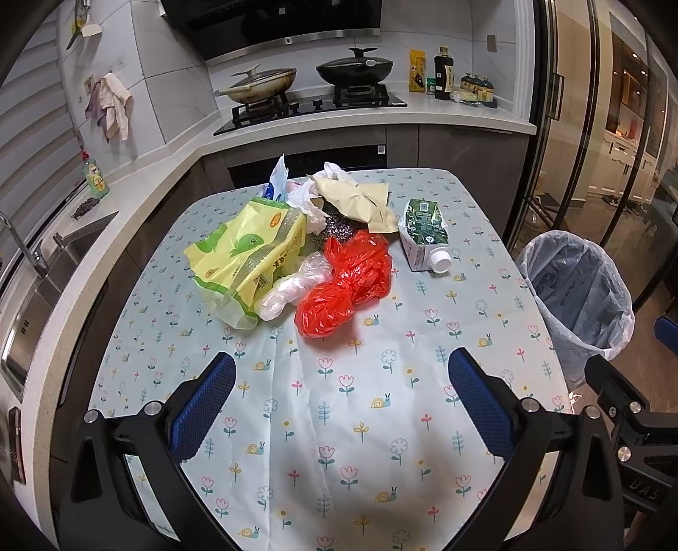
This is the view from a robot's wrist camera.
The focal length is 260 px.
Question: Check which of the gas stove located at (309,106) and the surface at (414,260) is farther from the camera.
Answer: the gas stove located at (309,106)

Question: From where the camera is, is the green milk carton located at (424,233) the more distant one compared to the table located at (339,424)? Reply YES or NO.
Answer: YES

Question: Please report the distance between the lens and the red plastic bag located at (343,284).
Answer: 28.2 cm

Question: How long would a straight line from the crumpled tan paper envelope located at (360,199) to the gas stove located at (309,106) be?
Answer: 81.2 cm

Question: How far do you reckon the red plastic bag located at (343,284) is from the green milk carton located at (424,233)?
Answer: 13.4 cm

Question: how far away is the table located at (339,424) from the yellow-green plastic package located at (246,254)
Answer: 20.3 cm

